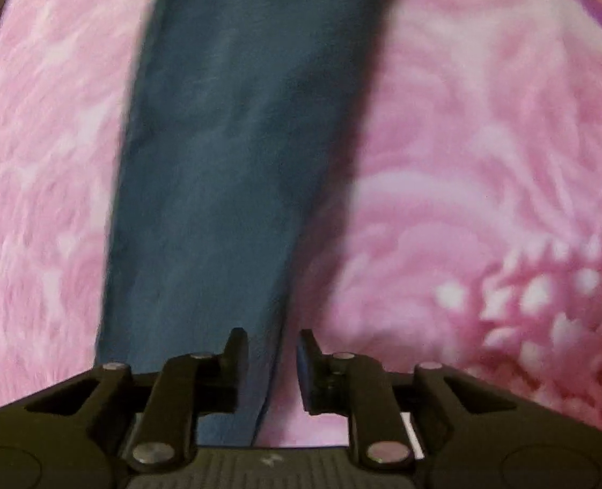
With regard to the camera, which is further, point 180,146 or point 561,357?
point 180,146

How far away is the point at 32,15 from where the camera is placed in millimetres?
397

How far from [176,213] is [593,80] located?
0.256 m

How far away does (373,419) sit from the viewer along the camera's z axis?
0.072 m

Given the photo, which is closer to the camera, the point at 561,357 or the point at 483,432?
the point at 483,432

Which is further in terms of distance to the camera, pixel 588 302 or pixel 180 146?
pixel 180 146

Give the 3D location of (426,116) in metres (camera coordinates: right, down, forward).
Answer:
(0.062, -0.063, 0.185)

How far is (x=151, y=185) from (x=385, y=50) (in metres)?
0.173

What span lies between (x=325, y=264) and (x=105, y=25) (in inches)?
12.31

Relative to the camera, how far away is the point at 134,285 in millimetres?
265

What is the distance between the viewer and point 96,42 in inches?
12.32

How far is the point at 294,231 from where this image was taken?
21.2 cm

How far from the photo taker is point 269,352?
0.682ft

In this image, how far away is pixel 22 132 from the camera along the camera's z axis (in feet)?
1.202

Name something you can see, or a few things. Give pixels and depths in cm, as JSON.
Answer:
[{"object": "jeans", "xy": [236, 141], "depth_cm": 22.9}, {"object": "pink floral blanket", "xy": [494, 157], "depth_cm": 17.3}]

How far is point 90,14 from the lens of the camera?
326 millimetres

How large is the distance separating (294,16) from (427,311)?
0.600ft

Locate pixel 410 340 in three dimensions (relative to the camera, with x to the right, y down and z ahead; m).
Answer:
(0.052, 0.046, 0.184)
